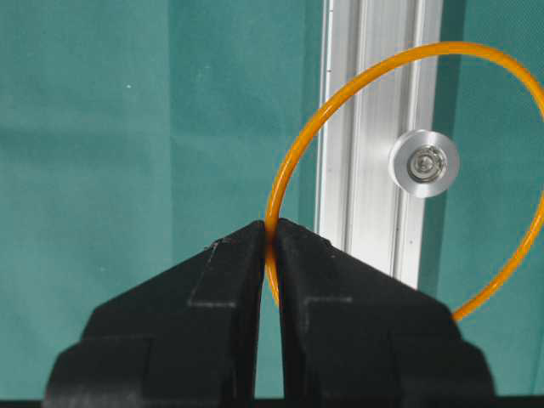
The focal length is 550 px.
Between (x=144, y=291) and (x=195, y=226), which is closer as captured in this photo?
(x=144, y=291)

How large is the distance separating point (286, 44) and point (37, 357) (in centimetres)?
25.2

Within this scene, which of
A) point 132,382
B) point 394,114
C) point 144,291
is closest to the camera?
point 132,382

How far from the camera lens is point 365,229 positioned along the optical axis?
1.046 ft

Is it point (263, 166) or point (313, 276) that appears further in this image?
point (263, 166)

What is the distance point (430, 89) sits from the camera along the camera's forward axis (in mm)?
294

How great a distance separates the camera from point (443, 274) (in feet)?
1.163

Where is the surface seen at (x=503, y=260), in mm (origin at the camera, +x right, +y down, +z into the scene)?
(151, 31, 355)

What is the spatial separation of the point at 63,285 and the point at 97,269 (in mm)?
24

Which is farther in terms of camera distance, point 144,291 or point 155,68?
point 155,68

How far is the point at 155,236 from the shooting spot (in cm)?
33.9

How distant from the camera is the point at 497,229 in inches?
13.74

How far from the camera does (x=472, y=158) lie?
13.10 inches

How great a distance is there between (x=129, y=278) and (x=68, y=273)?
0.038 m

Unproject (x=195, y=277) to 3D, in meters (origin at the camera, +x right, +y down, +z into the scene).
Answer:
(-0.013, 0.012, 0.098)

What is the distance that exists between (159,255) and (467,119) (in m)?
0.203

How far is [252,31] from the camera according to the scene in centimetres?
30.7

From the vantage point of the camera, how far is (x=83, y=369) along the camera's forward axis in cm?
6.8

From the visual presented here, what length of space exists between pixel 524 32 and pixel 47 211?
0.298 meters

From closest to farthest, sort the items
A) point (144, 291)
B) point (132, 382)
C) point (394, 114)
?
point (132, 382) < point (144, 291) < point (394, 114)

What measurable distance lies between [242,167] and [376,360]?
26.1 centimetres

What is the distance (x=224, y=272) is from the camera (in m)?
0.101

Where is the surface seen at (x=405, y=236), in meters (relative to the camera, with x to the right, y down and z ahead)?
(0.079, 0.014, 0.320)
